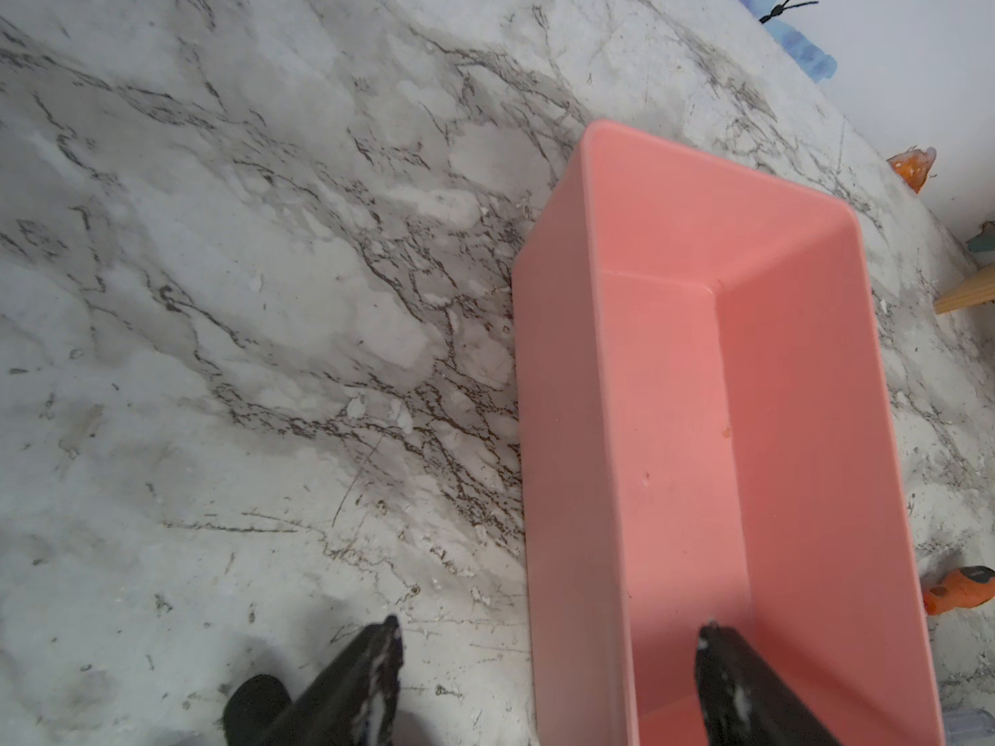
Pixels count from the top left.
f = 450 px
### Is the salmon-pink storage box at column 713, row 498 at a distance of less than 18 inches from the tips of the gripper fingers? Return a boolean.
true

